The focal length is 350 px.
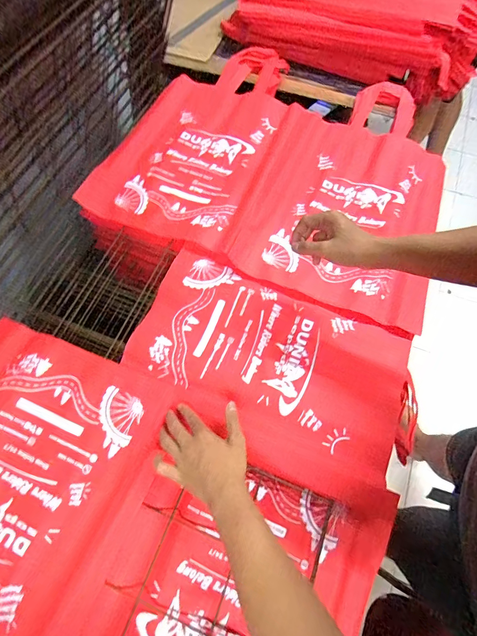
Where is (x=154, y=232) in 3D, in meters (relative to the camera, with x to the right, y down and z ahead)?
(-0.164, -0.167, 0.688)

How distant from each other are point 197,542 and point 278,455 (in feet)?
0.538

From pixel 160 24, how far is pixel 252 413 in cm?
79.4

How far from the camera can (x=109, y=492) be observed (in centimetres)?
50.5

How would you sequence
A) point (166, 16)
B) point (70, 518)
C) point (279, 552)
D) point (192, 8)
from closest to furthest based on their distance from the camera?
point (279, 552)
point (70, 518)
point (166, 16)
point (192, 8)

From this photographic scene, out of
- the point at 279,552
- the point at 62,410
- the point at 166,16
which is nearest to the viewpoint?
the point at 279,552

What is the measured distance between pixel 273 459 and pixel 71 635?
331mm

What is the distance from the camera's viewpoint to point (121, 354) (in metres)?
0.587

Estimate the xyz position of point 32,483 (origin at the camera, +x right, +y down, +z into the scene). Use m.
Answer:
(-0.295, 0.238, 0.505)

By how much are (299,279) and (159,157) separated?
16.76 inches

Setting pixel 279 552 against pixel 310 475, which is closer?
pixel 279 552

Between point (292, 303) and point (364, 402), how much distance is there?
203 millimetres

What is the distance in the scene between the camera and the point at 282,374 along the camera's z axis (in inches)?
22.58

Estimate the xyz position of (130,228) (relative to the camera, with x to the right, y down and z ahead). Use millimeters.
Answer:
(-214, -176, 697)

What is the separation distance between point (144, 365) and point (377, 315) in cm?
40.5

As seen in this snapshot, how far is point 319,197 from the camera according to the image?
28.75 inches

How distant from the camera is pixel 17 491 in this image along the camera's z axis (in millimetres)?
501

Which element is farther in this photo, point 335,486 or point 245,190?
point 245,190

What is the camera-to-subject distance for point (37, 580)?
18.11 inches

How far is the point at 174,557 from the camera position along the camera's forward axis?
1.591 ft

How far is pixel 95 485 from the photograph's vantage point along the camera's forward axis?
508 mm

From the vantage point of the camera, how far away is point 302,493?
523mm

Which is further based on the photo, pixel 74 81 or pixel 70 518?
pixel 74 81
